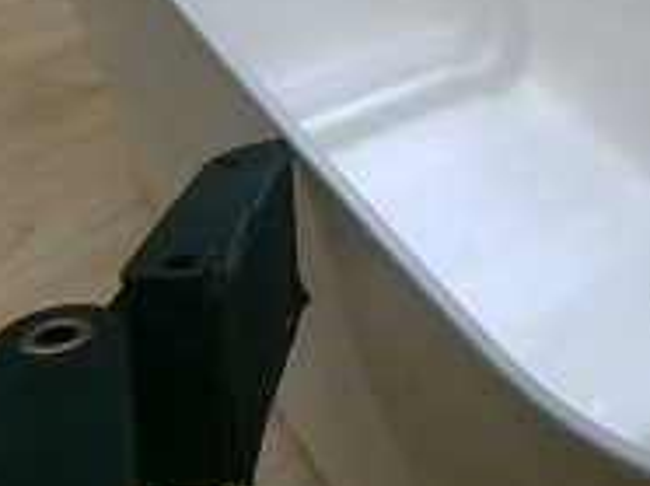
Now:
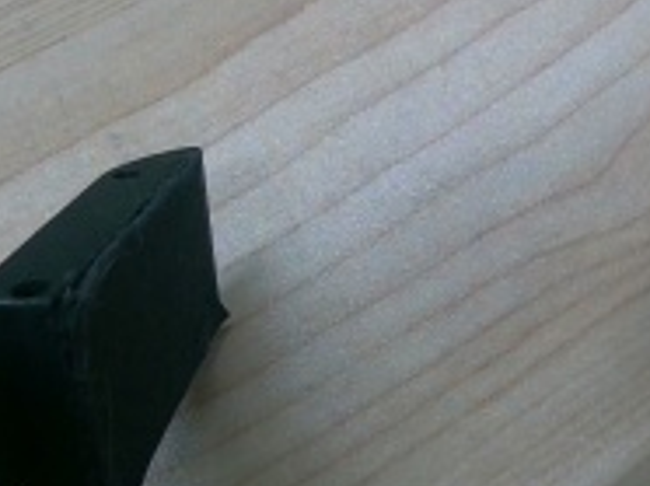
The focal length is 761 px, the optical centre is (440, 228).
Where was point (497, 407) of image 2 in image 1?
out of view
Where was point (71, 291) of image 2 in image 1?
on the gripper
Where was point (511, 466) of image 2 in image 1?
out of view
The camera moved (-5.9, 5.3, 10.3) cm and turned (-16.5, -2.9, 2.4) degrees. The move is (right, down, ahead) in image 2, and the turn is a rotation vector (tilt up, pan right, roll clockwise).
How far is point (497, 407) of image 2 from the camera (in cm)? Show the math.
Match in image 1: out of view, so can't triangulate
Depth: about 10.1 cm
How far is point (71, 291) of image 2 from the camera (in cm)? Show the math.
Match in image 1: it moves with the camera, so can't triangulate
Depth: about 6.4 cm
